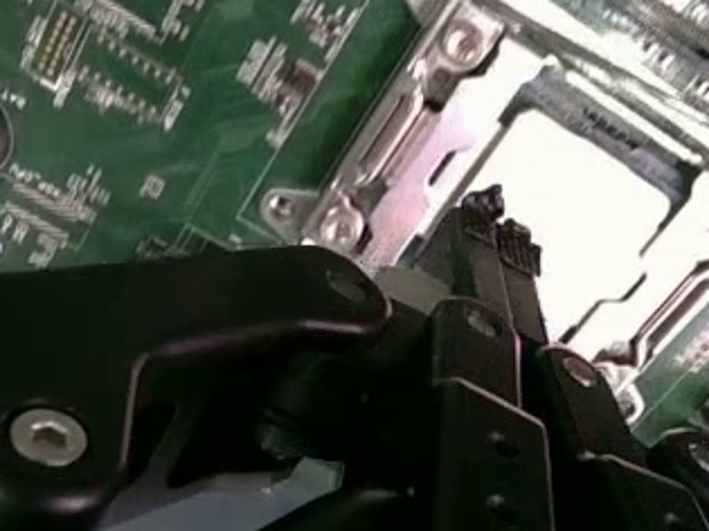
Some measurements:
From where this photo was taken, how far away is the surface at (649, 502) (centimetres)? Number only.
=> 9.1
farther from camera: the surface at (638, 426) than the surface at (455, 151)?
=> Yes
What is the true 3D distance from the surface at (649, 502) to the surface at (455, 151) (centimetres)? Number only.
=> 10.0
Find the distance between the surface at (685, 500) and the camera. Measure in centimetres. Number only.
=> 9.5
Along the viewing direction, how far away is the surface at (185, 237) (centimetres)? Number only.
=> 20.1
For the surface at (127, 169) and the surface at (235, 280), which is farther from the camera?
=> surface at (127, 169)
Estimate, in the real 3D scene, the distance from the surface at (127, 169) to the surface at (185, 237). Measure in centimetres. Number only.
=> 1.9
